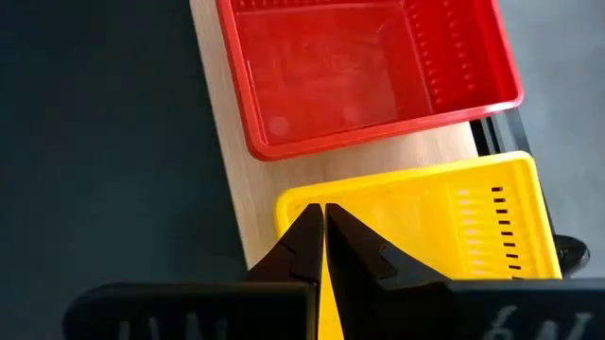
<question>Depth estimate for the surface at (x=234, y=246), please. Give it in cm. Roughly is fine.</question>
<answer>23 centimeters</answer>
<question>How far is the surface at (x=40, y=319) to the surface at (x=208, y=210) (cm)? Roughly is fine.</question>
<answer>12 centimeters</answer>
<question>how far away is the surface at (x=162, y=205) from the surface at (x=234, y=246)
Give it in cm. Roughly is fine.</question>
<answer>6 centimeters</answer>
